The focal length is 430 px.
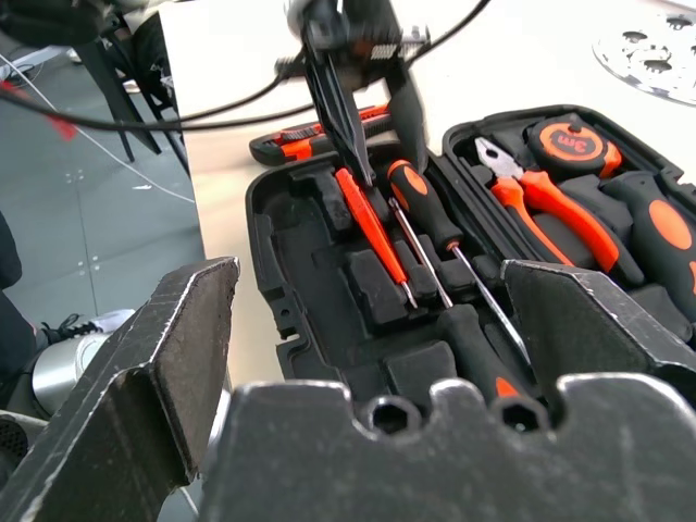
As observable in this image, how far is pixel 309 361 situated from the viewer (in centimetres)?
21.5

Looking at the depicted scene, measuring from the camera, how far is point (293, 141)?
0.351 m

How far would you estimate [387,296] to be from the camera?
0.240 m

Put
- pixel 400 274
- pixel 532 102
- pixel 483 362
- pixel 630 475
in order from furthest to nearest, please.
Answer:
pixel 532 102 → pixel 400 274 → pixel 483 362 → pixel 630 475

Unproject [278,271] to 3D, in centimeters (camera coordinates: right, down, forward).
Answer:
(-3.8, 0.8, 25.0)

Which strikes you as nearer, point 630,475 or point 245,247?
point 630,475

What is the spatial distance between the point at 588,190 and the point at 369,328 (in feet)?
0.572

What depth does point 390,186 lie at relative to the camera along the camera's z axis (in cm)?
31.1

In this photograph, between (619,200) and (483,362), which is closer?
(483,362)

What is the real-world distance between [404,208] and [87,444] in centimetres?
26.3

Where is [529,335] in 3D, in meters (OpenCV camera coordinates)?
(0.040, 0.017, 0.093)

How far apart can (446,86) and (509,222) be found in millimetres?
219

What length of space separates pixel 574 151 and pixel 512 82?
0.153 m

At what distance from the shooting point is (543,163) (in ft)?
1.018

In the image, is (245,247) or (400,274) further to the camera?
(245,247)

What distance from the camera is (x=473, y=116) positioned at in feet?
1.278

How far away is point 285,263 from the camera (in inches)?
10.90

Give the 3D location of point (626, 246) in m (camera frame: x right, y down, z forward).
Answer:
(0.171, -0.007, 0.262)

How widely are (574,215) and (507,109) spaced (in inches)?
6.58

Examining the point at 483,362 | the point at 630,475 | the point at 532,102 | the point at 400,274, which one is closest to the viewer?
the point at 630,475

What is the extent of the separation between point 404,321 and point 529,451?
0.644 feet

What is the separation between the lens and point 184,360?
0.218 feet

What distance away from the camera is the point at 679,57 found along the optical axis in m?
0.434
